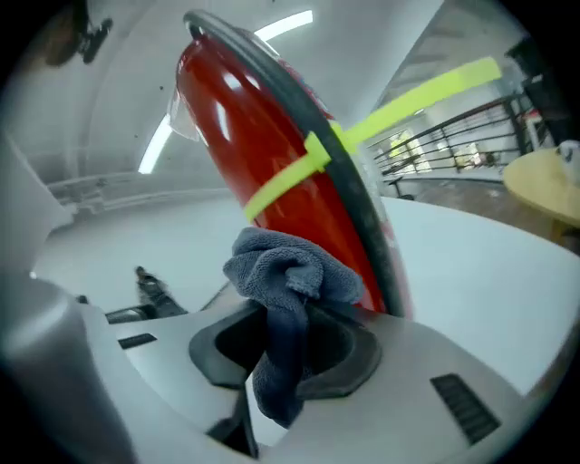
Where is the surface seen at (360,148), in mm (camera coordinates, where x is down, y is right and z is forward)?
(-2962, 2649, 4199)

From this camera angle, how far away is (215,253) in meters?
3.72

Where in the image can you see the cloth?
[286, 268]

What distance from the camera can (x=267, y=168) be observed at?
9.7cm

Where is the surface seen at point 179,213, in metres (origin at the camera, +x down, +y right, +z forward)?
(-0.451, -2.972, 3.219)

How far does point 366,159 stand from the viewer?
167.35 inches

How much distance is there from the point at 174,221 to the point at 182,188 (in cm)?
99.1

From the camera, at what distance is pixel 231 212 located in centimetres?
496.6

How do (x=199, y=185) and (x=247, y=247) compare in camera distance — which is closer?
(x=247, y=247)

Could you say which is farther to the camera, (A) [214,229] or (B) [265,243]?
(A) [214,229]

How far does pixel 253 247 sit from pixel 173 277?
142.94 inches

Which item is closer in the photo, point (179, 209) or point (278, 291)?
point (278, 291)

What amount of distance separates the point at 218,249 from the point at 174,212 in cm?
165.4

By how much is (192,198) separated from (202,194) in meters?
0.35

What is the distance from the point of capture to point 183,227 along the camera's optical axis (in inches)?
125.31

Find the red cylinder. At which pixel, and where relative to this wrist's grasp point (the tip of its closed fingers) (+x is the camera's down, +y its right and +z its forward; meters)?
(258, 149), offset (-0.114, -0.015, -0.012)

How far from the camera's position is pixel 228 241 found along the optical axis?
432.3 centimetres

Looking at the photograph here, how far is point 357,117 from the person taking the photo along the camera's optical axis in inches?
133.94

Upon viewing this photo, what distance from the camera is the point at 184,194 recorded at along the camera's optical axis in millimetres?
3294
